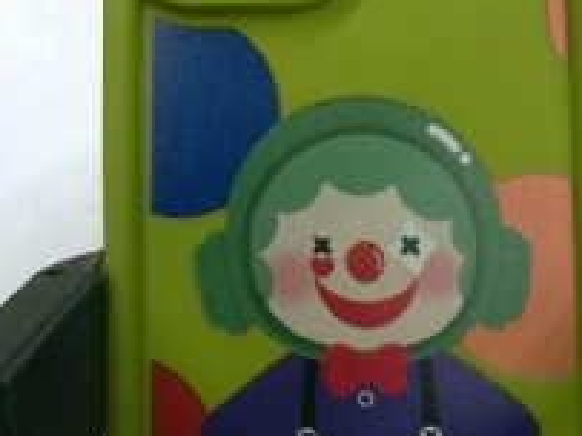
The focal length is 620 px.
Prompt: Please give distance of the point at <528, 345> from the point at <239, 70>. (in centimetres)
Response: 5.3

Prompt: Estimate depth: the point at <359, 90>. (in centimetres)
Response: 8.4

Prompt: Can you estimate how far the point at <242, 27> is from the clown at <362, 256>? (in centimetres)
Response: 3.5

